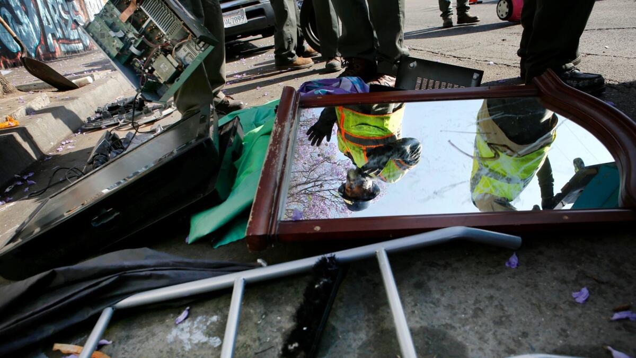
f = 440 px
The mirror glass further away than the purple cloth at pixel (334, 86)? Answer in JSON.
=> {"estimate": false}
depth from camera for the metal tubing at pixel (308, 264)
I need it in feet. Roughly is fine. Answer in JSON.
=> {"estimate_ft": 3}
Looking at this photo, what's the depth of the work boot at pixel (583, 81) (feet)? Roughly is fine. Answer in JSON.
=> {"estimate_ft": 5}
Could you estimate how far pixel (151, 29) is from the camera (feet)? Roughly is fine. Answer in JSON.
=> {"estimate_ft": 5}
